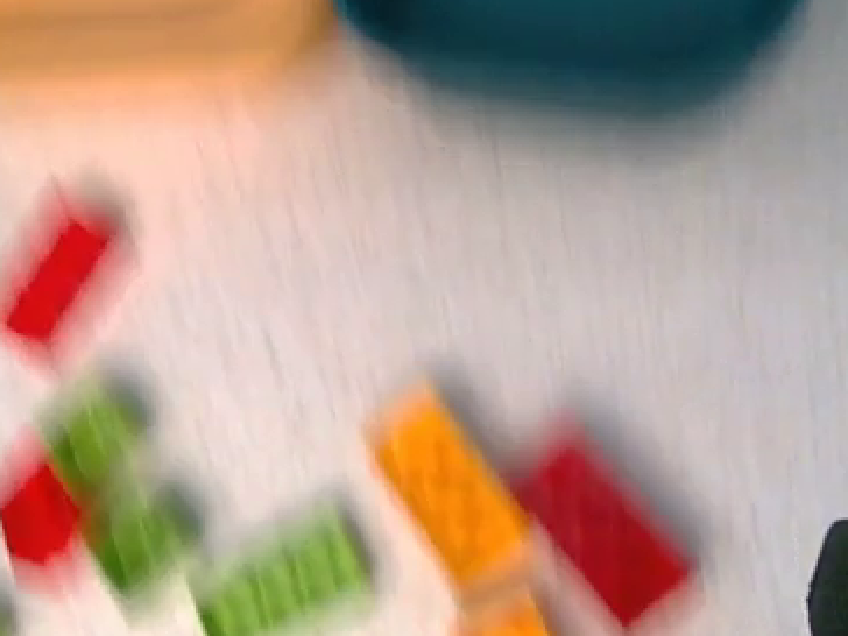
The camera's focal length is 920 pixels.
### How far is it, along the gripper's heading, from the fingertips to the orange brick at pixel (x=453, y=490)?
Around 17.2 cm

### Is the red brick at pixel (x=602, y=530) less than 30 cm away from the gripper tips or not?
Yes

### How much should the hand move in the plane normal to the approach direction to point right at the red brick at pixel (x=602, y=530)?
7.7 cm right, 14.4 cm down

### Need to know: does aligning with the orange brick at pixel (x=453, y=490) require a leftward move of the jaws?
No

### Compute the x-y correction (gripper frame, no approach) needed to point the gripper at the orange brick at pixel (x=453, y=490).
3.1 cm right, 14.5 cm down

